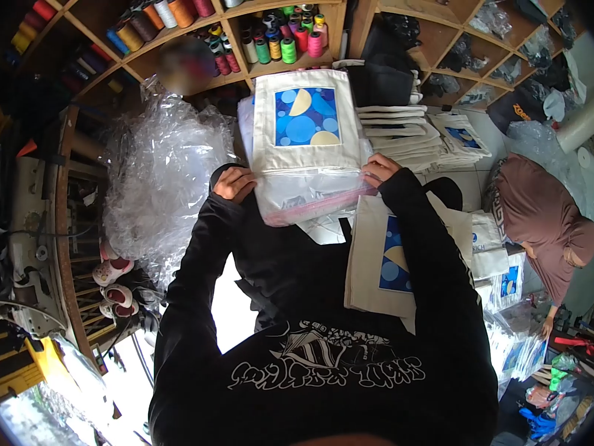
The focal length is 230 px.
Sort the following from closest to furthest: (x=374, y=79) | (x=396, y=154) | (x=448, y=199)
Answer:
(x=448, y=199)
(x=374, y=79)
(x=396, y=154)

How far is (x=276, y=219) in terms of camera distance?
0.51 m

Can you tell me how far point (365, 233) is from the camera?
1.469 ft

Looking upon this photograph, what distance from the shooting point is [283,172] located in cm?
52.1

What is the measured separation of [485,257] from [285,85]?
0.87 meters

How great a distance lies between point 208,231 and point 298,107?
0.35 m

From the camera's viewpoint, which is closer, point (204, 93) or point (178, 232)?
point (178, 232)

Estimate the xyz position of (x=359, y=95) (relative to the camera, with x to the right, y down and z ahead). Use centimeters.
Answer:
(21.5, -43.8, 67.4)

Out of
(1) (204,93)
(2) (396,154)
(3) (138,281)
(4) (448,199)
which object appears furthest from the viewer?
(1) (204,93)

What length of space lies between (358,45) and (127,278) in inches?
53.54

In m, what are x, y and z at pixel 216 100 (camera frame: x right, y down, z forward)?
(-0.398, -0.608, 0.967)

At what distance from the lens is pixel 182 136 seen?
2.058 ft

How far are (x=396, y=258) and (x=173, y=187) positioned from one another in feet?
2.34

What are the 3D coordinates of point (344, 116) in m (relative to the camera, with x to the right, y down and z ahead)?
(0.116, -0.259, 0.504)

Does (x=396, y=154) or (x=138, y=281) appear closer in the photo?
(x=396, y=154)

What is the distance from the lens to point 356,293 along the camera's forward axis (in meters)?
0.38

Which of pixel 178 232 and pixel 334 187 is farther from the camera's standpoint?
pixel 178 232

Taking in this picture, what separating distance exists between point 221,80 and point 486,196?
141.1 cm

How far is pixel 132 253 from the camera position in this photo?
2.349ft

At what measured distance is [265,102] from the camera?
0.52 meters

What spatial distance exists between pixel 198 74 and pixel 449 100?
129.6cm

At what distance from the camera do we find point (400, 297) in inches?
16.02

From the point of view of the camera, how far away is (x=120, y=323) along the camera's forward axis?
0.82m
